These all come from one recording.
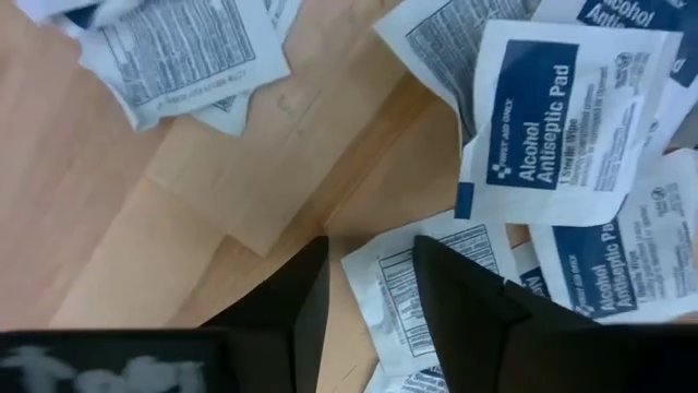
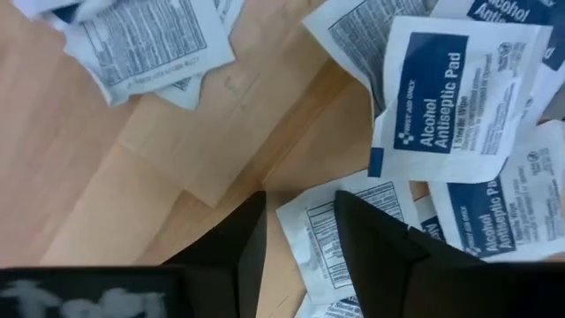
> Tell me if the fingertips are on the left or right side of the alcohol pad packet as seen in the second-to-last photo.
left
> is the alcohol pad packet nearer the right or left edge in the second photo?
right
